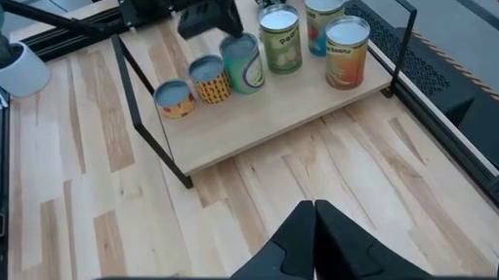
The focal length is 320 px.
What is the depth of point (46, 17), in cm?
69.7
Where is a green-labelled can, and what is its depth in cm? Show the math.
Location: (238, 48)
Endpoints: (226, 67), (260, 60)
Size in the image = sqrt((260 - 226)^2 + (67 - 60)^2) = 35 px
Real size: about 5.8 cm
Distance = focal length * real size / size in the image = 320 * 5.8 / 35 = 53.0 cm
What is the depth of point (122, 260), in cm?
49.1
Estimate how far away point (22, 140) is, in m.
0.64
